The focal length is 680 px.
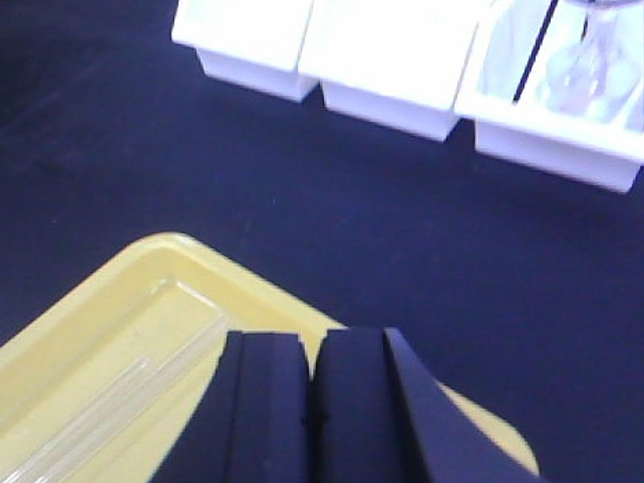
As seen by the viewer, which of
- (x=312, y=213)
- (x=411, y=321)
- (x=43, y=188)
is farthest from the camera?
(x=43, y=188)

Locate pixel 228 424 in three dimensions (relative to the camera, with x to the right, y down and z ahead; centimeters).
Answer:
(-1.2, 2.4, 9.2)

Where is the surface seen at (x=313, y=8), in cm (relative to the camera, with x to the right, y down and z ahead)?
(-0.8, -22.0, 62.8)

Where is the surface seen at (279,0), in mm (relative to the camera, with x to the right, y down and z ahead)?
(-43, -245, 674)

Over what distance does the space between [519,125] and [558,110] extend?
0.10 m

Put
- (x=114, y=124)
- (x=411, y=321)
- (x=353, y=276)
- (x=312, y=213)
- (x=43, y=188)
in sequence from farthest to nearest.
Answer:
(x=114, y=124)
(x=43, y=188)
(x=312, y=213)
(x=353, y=276)
(x=411, y=321)

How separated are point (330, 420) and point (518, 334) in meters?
0.41

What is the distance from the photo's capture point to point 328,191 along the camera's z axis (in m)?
0.60

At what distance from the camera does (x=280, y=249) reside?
21.82 inches

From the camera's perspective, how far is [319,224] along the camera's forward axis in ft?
1.87

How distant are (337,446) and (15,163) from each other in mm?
666

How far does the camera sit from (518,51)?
604 mm

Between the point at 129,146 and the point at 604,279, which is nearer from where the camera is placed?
the point at 604,279

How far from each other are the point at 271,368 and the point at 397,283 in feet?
1.37

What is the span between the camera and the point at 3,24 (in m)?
0.90

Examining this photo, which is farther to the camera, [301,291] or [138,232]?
[138,232]

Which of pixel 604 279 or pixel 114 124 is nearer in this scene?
pixel 604 279

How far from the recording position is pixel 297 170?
0.62m

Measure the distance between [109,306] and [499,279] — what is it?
29.0cm

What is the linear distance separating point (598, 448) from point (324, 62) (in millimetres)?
393

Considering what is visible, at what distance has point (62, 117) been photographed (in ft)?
2.37

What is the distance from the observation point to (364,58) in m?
0.62

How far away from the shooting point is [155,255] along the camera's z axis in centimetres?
52.2
